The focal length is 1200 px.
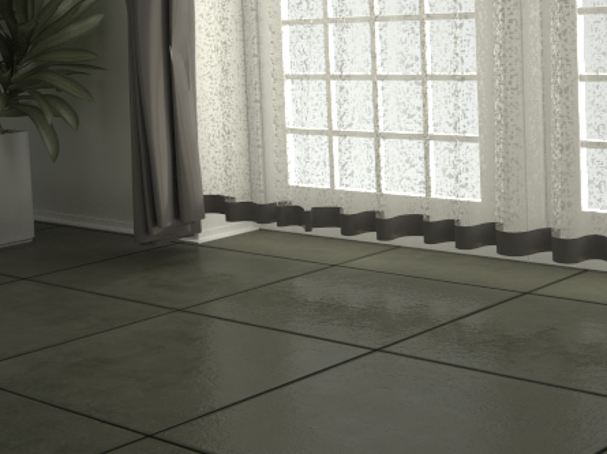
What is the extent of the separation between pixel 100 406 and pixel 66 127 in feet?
6.70

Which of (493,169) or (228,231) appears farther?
(228,231)

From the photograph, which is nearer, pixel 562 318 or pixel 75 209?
pixel 562 318

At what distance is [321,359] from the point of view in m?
2.44

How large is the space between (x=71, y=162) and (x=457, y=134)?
164 cm

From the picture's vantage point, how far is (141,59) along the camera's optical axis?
3256 mm

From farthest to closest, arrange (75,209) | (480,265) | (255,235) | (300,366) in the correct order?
(75,209) → (255,235) → (480,265) → (300,366)

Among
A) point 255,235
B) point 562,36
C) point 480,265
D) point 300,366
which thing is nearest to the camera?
point 300,366

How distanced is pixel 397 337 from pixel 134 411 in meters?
0.65

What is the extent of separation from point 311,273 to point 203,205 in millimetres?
407

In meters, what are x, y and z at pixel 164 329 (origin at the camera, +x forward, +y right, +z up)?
(2.70, -0.31, -0.23)

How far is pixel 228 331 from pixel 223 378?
0.34 metres

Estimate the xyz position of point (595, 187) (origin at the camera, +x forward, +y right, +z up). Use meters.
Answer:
(2.78, 0.66, 0.09)

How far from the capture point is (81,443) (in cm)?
201

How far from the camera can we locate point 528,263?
3.24m

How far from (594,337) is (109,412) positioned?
3.32 ft

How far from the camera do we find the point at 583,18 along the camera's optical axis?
2.67 metres

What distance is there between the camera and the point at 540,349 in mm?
2458

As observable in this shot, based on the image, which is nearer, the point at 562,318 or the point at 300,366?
the point at 300,366

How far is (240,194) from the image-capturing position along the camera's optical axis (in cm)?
346

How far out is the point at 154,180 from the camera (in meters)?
3.28

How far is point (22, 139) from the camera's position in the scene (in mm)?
3741

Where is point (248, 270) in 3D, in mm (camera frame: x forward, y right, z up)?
(3276, -148, -117)
